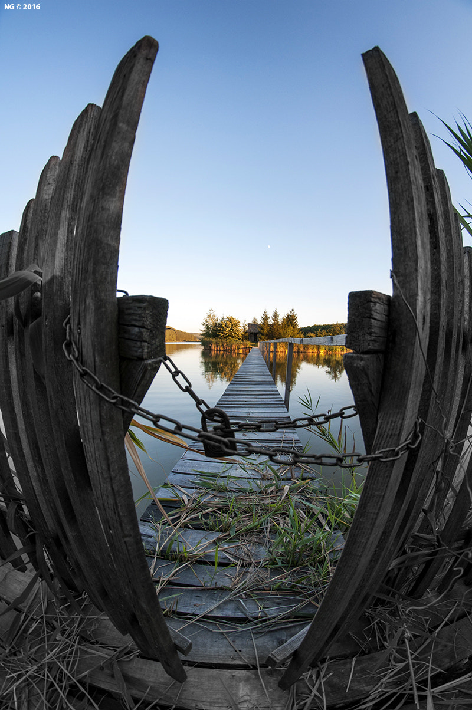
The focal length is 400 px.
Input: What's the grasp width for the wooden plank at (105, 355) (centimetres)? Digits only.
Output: 8.7
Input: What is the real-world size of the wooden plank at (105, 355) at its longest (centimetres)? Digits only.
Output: 148.5
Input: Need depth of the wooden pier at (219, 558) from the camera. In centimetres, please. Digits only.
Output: 145.3
